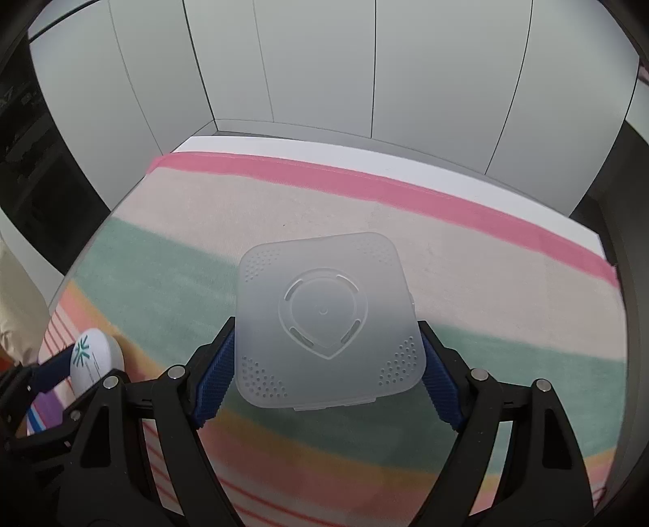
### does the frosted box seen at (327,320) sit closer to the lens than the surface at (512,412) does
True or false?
False.

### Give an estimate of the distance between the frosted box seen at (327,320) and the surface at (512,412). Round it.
Approx. 9 cm.

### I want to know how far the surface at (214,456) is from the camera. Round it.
Approx. 9 cm.

